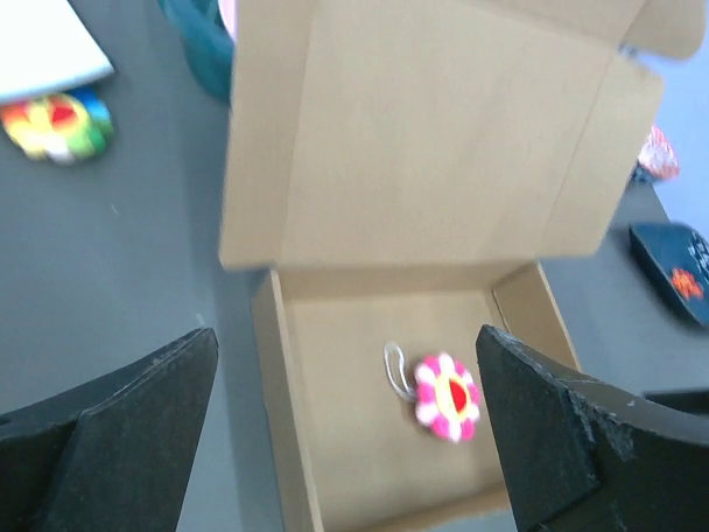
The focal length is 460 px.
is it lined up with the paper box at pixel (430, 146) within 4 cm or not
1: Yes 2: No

2: No

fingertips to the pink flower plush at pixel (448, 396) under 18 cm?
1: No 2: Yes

1: No

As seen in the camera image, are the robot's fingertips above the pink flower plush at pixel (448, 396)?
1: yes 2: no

1: yes

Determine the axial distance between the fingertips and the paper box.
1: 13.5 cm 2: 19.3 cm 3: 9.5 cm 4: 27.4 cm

2: 19.3 cm

